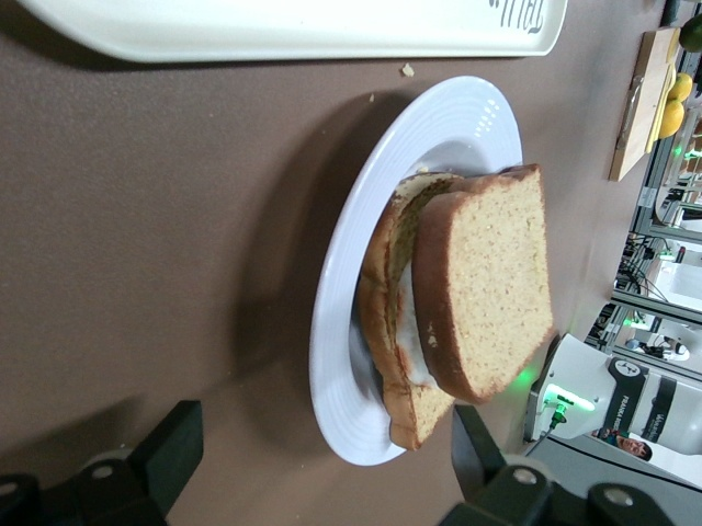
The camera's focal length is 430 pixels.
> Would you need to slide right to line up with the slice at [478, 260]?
yes
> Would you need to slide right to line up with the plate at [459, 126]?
yes
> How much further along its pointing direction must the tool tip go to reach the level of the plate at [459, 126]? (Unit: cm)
approx. 6.3 cm
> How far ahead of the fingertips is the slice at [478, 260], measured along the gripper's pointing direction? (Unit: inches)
approx. 1.9 in
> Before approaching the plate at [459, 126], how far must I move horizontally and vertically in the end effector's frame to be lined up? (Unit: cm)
right: 6.3 cm, up: 12.9 cm
